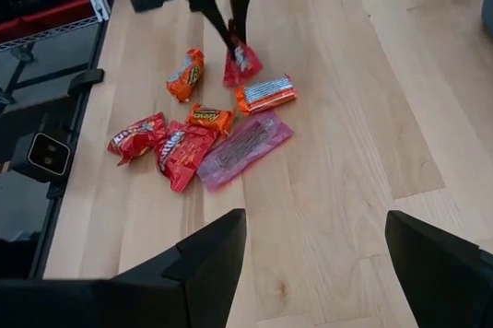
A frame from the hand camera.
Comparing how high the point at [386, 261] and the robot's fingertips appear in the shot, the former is lower.
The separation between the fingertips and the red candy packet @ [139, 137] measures 31.1 cm.
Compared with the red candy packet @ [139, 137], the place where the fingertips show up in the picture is lower.
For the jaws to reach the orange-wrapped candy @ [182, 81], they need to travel 15.0 cm left, 2.5 cm up and 30.1 cm forward.
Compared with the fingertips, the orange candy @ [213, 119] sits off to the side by 10.0 cm left.
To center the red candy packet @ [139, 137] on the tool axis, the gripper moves 19.0 cm left and 3.4 cm down.
